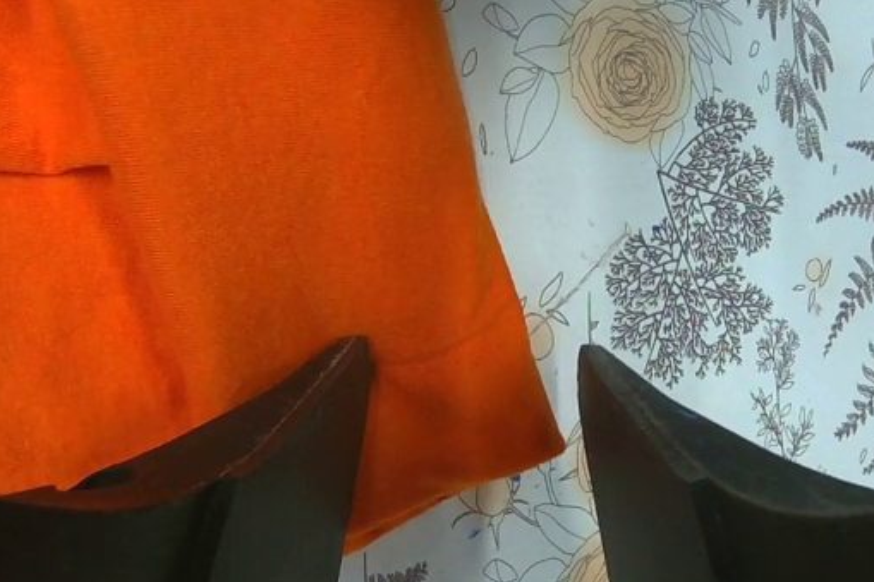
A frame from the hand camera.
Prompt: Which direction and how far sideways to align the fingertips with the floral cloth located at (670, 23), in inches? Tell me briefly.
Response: Taken left-right from the claw, the floral cloth located at (670, 23) is located 2.2 in right.

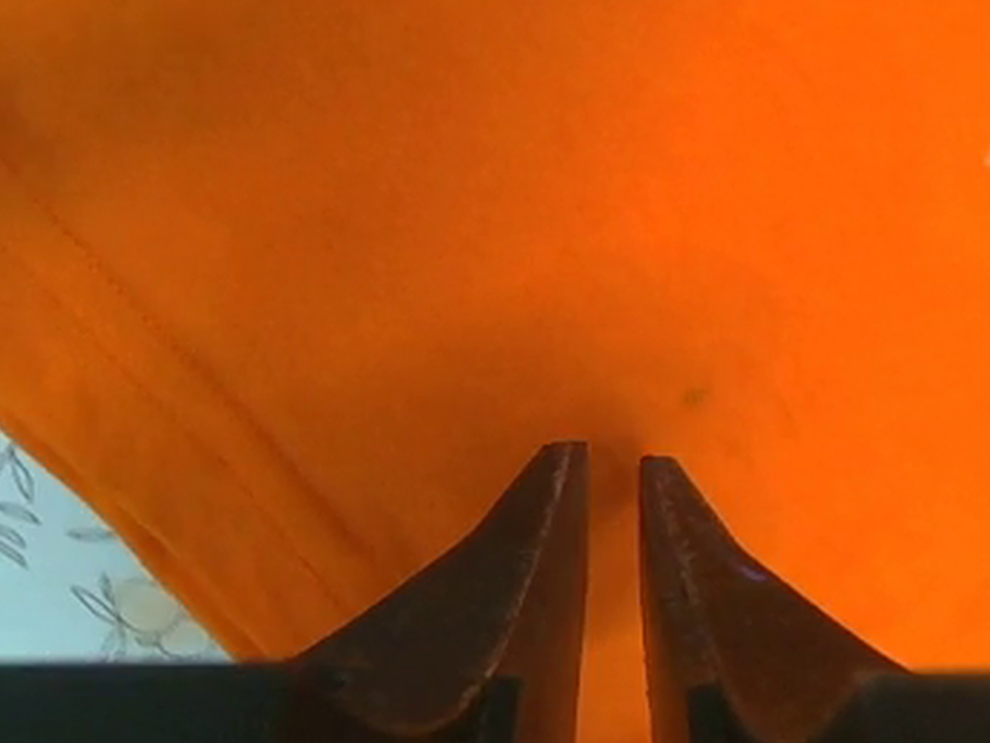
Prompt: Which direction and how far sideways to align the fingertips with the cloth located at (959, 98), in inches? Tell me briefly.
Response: Taken left-right from the claw, the cloth located at (959, 98) is located 1.7 in right.

